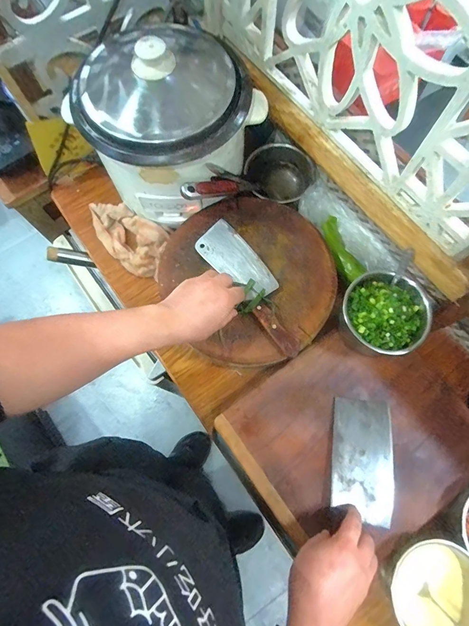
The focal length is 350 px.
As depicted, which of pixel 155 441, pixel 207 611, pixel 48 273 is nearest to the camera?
pixel 207 611

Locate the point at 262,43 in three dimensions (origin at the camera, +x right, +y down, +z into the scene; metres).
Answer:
(0.045, -0.438, 0.568)

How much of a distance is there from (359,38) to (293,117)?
174 mm

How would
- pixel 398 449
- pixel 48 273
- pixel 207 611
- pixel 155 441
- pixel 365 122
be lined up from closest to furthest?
pixel 207 611
pixel 365 122
pixel 398 449
pixel 155 441
pixel 48 273

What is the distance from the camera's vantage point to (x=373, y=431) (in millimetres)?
555

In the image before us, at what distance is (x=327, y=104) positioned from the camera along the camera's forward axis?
0.53 metres

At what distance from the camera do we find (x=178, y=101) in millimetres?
554

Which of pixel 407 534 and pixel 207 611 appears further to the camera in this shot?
pixel 407 534

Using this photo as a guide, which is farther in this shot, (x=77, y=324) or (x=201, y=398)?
(x=201, y=398)

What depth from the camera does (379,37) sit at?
1.347ft

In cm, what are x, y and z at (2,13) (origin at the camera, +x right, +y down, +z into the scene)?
(-32.7, -42.2, 49.3)

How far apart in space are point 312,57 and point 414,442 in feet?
1.99

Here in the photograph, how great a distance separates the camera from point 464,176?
1.365ft

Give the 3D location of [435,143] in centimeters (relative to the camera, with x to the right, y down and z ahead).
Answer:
(24.2, -20.5, 42.1)

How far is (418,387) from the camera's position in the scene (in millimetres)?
576

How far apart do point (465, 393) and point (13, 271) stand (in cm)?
167.7

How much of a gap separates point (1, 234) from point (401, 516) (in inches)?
70.17

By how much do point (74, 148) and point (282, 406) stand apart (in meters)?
0.63

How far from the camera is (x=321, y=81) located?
50.9cm

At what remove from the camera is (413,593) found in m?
0.49

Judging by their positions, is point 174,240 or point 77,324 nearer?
point 77,324

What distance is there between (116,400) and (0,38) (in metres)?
1.12

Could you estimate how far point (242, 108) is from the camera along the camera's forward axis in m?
0.53
